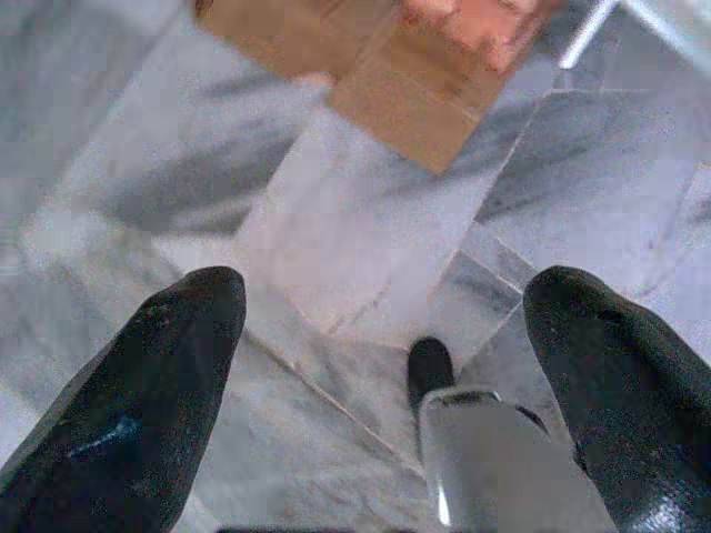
The image puts the spot at pixel (x=177, y=238) at a depth of 0.714 meters.
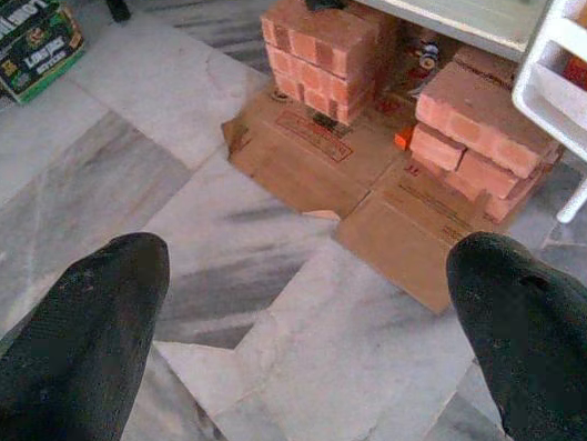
The image puts the spot at pixel (x=224, y=22) at a depth of 1.118 meters.
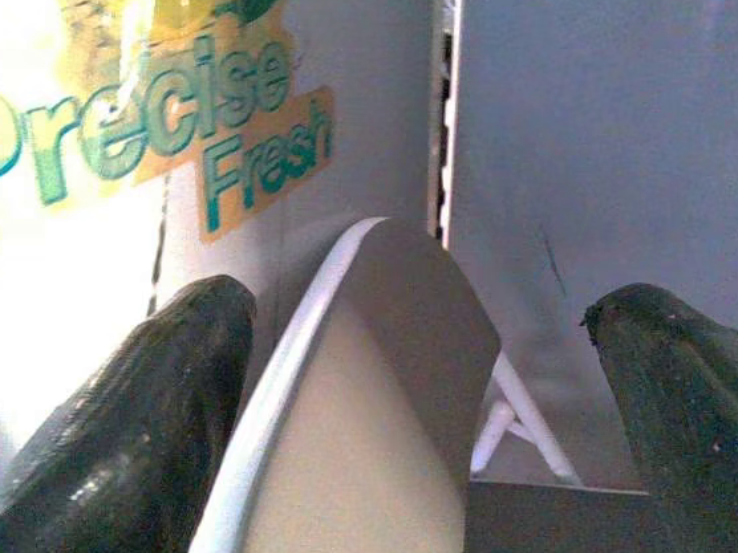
The image puts the spot at pixel (x=677, y=527) at a depth of 0.075 meters.
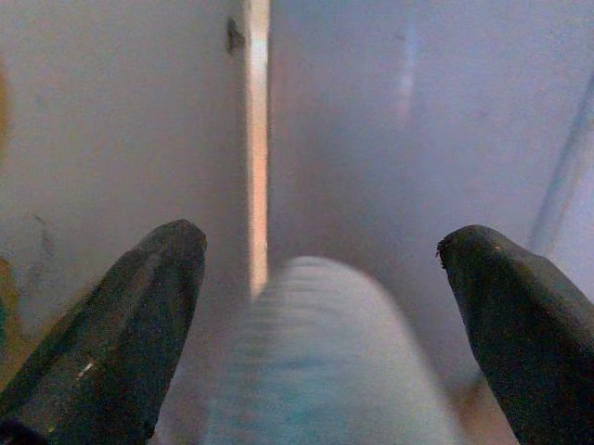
The image puts the spot at pixel (x=57, y=348) at a depth of 0.059 meters.
